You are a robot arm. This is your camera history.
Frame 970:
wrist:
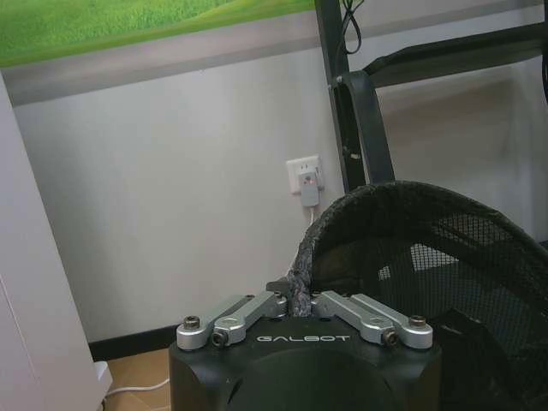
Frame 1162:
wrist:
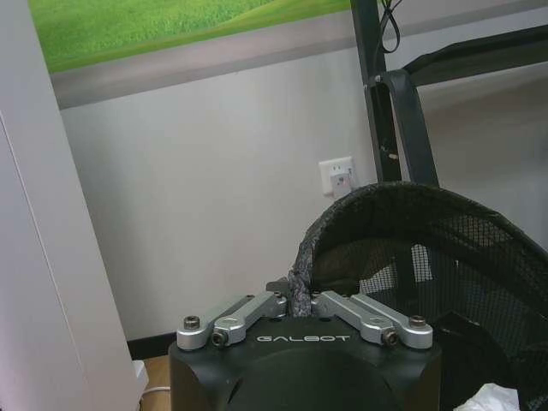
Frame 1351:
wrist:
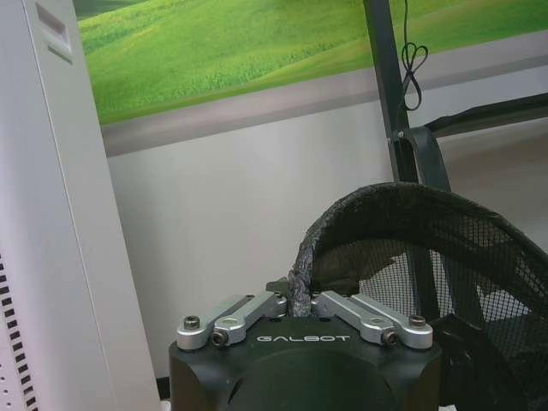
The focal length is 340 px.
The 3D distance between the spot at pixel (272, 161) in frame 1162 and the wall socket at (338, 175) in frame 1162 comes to 16.6 centimetres.
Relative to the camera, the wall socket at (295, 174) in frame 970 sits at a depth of 84.6 centimetres.
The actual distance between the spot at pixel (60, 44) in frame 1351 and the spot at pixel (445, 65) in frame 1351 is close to 83.6 centimetres.
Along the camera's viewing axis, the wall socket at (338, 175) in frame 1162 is 81.7 centimetres out.
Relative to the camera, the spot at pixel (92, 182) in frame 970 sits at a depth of 82.8 centimetres.
